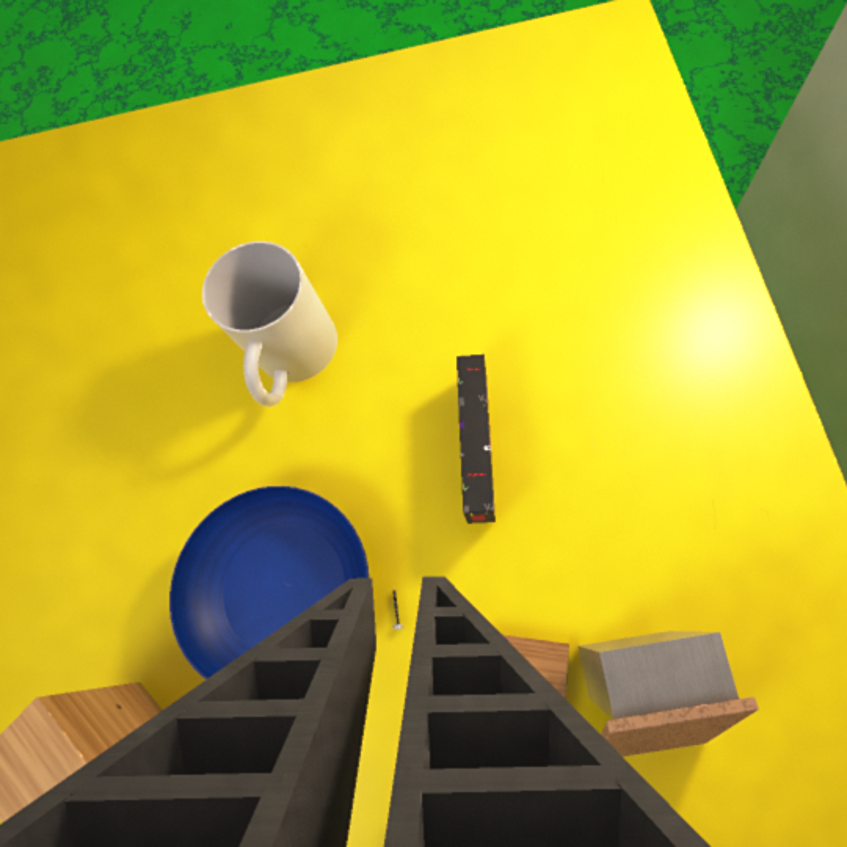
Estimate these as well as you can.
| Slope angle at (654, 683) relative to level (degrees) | 0 |
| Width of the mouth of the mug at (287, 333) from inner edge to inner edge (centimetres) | 7 |
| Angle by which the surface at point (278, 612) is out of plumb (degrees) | 90 |
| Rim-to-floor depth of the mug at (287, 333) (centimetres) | 9 |
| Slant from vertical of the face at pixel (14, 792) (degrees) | 90 |
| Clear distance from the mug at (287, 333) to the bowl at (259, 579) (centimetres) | 6 |
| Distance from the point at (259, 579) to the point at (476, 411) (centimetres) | 20 |
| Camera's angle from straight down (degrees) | 20 |
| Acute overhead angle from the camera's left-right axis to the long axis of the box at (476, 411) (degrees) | 89 |
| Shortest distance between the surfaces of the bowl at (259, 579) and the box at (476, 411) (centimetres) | 7 |
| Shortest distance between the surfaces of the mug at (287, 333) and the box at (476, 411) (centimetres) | 11 |
